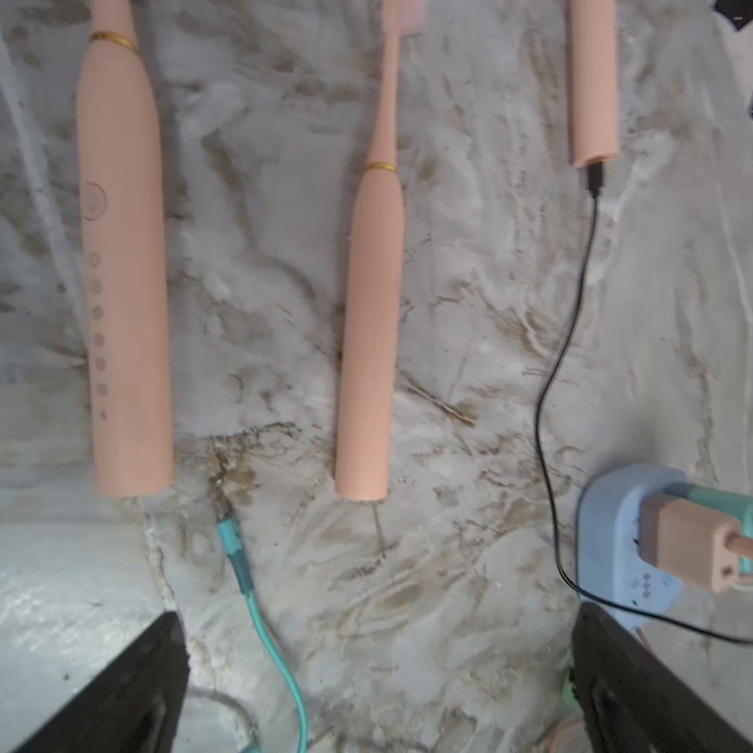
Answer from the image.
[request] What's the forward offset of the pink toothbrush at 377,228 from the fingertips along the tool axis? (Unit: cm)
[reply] 12.9 cm
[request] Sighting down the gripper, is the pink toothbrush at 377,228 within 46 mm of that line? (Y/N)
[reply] N
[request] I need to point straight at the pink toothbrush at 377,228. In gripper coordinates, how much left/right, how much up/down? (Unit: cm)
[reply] right 0.2 cm / up 6.5 cm
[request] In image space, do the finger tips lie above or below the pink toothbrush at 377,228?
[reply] below
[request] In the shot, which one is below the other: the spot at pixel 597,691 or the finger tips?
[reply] the spot at pixel 597,691
